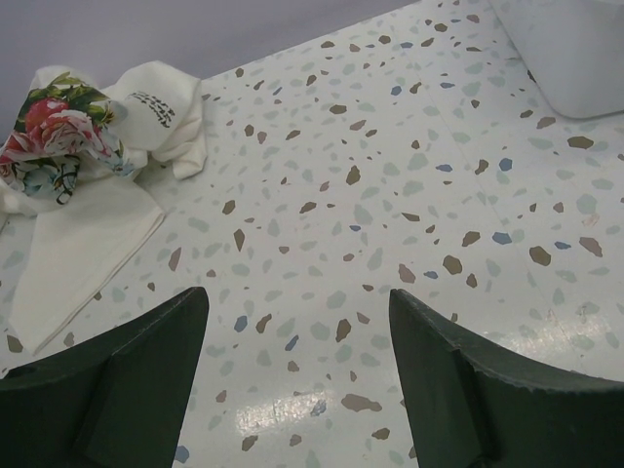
[request] Which way, and how far, should the hand shift sideways to be centered on the cloth at pixel (76,148)?
[A] left by 23.4 cm
[B] right by 23.4 cm
[reply] A
[request] Checking: how far is the cloth at pixel (76,148) from my camera right now?
[A] 25.5 cm
[B] 56.4 cm
[C] 83.7 cm
[D] 37.9 cm
[reply] D
